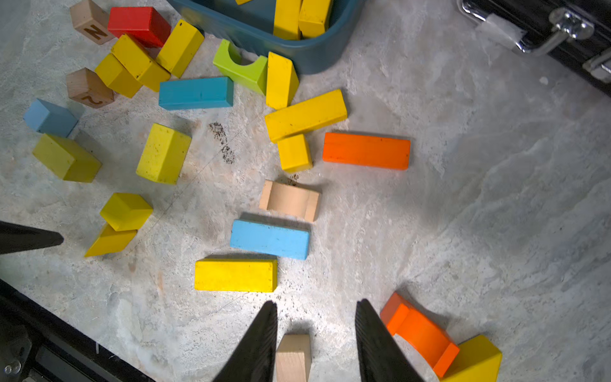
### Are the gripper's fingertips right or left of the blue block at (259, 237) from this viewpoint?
right

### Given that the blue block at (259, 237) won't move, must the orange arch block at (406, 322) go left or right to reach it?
left

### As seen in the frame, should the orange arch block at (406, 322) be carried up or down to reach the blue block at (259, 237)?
up

